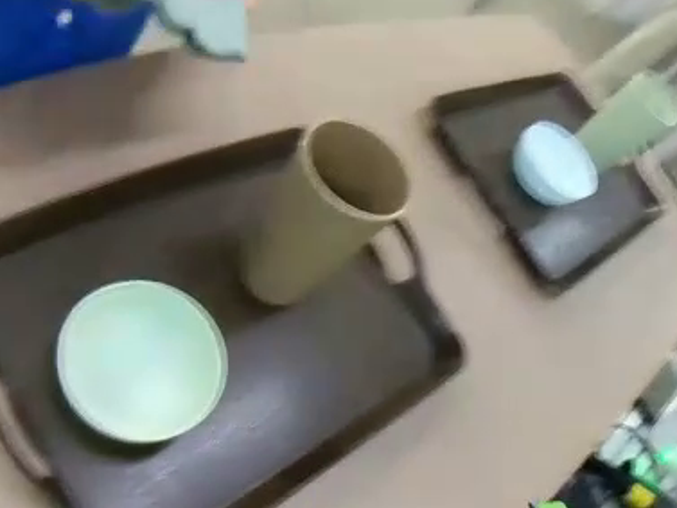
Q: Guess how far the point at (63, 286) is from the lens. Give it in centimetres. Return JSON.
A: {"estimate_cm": 48.0}
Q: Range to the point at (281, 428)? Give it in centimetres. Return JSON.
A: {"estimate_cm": 50.2}
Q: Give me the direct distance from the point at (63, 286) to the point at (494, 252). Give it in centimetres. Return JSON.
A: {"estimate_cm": 47.0}
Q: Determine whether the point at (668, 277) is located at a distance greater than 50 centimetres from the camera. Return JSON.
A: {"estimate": true}
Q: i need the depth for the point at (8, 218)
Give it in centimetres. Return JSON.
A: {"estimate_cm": 45.7}
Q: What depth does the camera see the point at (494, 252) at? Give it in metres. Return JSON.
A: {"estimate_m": 0.735}
